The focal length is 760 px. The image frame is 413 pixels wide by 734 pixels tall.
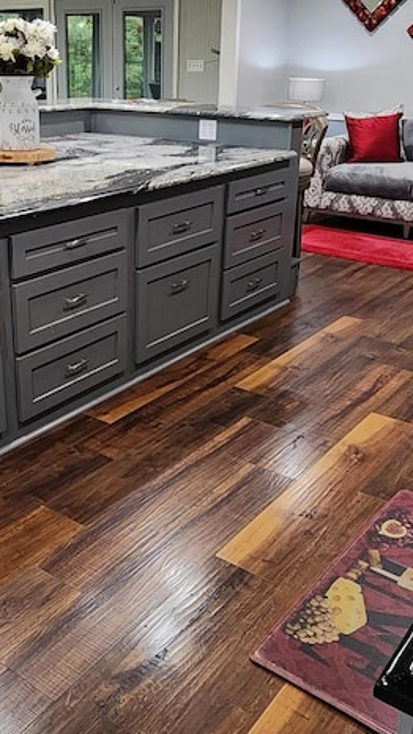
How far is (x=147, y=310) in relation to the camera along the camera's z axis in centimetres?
335

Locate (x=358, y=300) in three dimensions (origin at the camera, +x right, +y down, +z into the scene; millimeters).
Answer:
(899, -411, 4697)

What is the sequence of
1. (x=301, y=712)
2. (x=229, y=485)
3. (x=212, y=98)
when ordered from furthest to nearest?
(x=212, y=98) → (x=229, y=485) → (x=301, y=712)

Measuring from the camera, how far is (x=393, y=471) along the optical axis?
2.80 metres

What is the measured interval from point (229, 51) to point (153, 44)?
2.02 meters

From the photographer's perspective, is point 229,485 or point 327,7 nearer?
point 229,485

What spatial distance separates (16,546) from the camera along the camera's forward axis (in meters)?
2.25

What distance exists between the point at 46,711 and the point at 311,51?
728cm

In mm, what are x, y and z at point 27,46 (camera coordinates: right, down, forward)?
(-763, -1360, 3099)

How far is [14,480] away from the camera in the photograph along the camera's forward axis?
2.59 meters

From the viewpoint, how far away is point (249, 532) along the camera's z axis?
7.88 feet

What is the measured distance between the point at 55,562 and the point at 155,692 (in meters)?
0.54

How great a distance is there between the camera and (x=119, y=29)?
8.87 metres

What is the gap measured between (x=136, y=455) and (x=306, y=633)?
1018 mm

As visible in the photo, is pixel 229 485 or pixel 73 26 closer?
pixel 229 485

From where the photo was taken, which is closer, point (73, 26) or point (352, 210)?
point (352, 210)

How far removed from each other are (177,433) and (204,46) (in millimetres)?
6597

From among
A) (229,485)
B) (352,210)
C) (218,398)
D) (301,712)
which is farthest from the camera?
(352,210)

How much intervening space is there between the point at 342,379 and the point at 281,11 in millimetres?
5376

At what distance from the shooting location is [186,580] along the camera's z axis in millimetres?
2173

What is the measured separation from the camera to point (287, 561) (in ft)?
7.47

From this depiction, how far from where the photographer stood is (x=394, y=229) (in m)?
6.46

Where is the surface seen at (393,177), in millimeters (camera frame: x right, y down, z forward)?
(1464, -1524, 6194)
